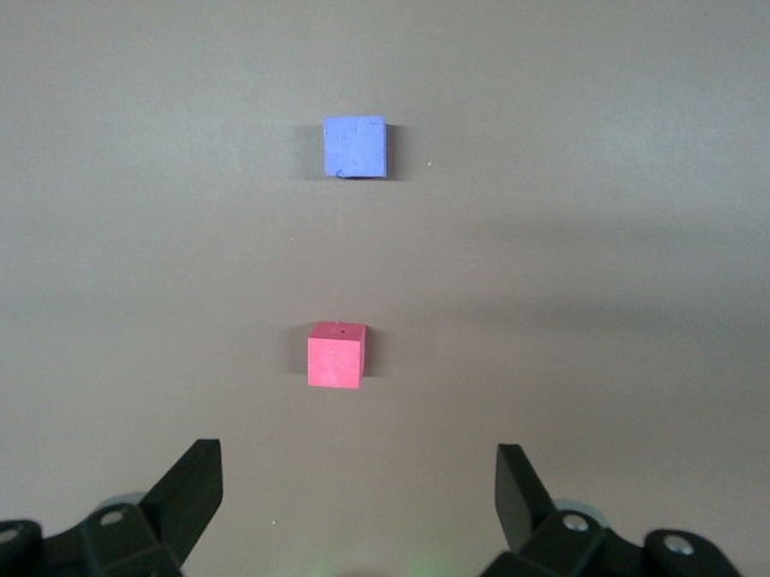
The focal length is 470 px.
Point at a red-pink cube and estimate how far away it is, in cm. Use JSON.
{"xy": [335, 343], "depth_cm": 52.7}
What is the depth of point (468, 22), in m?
0.494
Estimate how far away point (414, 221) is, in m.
0.547
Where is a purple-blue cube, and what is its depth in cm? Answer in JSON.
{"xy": [354, 138], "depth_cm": 47.1}
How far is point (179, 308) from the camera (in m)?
0.586
